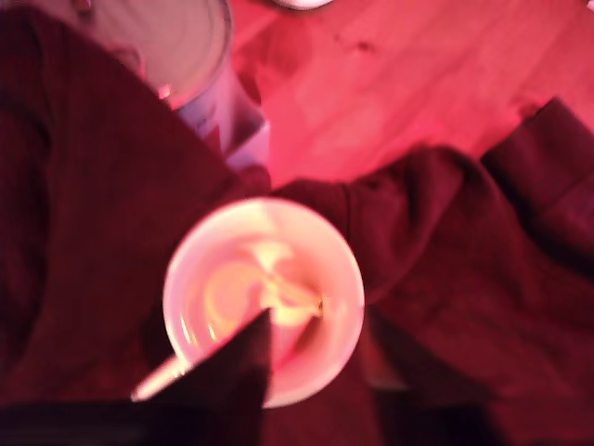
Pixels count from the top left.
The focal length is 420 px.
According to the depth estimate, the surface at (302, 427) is 0.229 metres from the camera.
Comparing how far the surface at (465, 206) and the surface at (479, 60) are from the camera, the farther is the surface at (479, 60).
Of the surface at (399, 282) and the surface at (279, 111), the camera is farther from the surface at (279, 111).
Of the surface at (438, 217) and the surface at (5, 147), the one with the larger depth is the surface at (438, 217).
